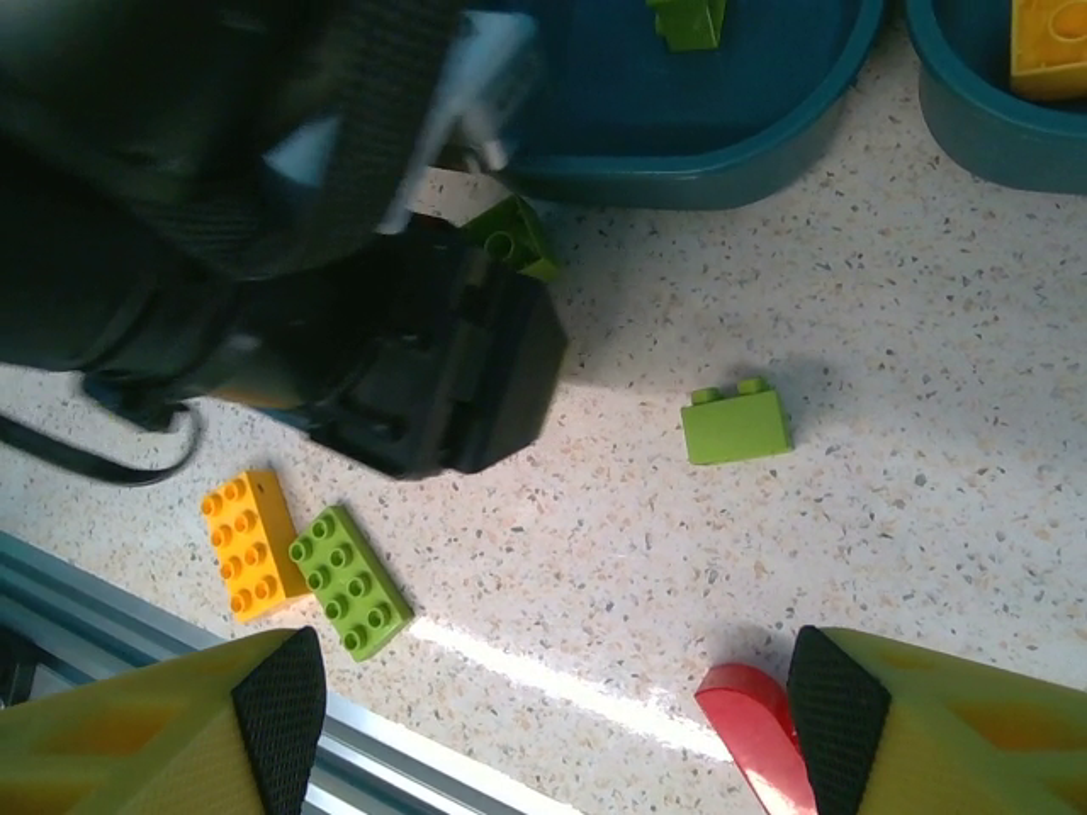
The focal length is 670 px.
(1) Can I get the width of the lime green brick at pixel 734,421? No need to be exact.
Solution: 3 cm
(2) What's the orange brick at pixel 250,540's width? No need to be exact.
Solution: 4 cm
(3) Need the orange brick at pixel 250,540's length. No need to be exact.
Solution: 6 cm
